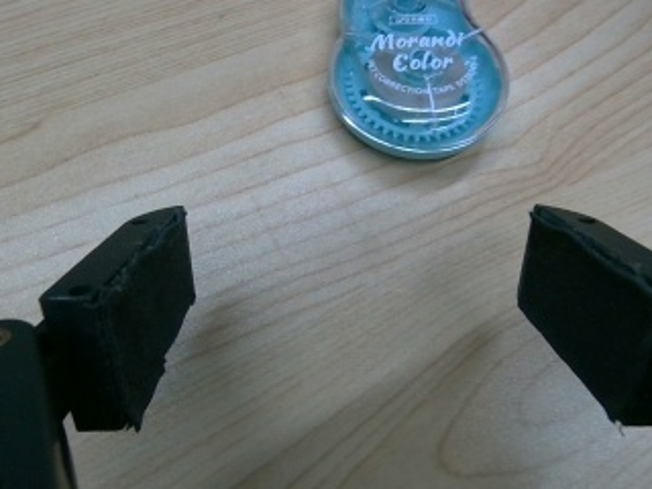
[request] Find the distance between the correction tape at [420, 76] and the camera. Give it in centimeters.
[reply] About 12.1 cm from the camera.
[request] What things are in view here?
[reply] Correction tape, two black gripper fingers, wood-grain surface
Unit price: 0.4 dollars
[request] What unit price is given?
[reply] The unit price given is 0.4 dollars.
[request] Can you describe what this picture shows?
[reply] A teal correction tape dispenser in a clear case lies on a light wood-grain surface, with two black gripper fingers in the foreground.
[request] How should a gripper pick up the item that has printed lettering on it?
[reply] Grip it gently by its opposite side edges so the clear plastic casing doesn't crack.
